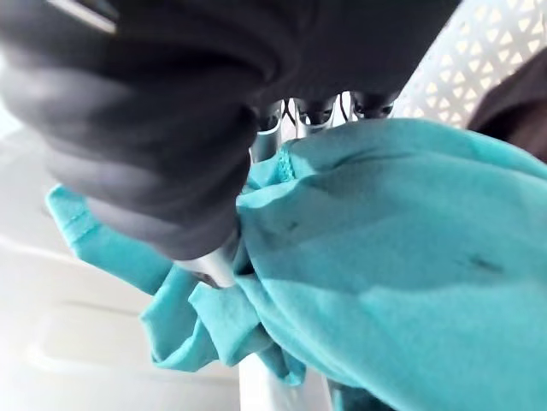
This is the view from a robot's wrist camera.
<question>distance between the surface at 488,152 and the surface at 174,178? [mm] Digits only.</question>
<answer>115</answer>
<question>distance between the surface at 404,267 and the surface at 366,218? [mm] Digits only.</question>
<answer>20</answer>
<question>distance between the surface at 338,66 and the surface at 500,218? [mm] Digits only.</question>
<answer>70</answer>
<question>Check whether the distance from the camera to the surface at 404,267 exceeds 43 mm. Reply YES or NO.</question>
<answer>YES</answer>
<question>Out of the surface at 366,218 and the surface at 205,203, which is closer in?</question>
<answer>surface at 205,203</answer>
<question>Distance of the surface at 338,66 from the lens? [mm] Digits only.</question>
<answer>70</answer>
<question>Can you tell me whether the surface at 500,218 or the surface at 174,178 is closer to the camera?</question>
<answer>surface at 174,178</answer>
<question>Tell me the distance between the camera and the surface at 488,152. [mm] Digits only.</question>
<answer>103</answer>
